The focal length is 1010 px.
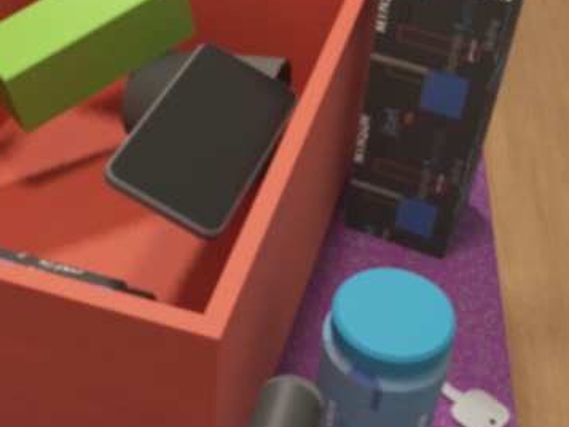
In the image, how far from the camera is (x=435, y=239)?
658 mm

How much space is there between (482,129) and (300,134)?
184 millimetres

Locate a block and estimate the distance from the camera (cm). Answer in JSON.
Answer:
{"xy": [83, 37], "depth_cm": 61.8}

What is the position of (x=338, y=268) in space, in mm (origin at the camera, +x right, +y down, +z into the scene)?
(35, 36, 656)

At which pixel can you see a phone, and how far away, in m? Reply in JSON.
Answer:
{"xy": [203, 142], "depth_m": 0.575}

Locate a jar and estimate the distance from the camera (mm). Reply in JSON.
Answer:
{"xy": [380, 383], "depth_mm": 460}

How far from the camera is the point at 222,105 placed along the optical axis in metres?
0.602

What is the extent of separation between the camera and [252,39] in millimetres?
746

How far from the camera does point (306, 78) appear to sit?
0.757 metres

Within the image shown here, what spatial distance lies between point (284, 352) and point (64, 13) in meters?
0.254

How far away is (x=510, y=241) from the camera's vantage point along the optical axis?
5.489 ft

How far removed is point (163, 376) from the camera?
16.34 inches

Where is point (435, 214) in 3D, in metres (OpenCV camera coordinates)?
(0.096, 0.000, 0.644)

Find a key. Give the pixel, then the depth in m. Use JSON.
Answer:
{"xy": [477, 413], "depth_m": 0.578}

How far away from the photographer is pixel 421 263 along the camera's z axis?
66.5 centimetres

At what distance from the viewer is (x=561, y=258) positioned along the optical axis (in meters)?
1.652
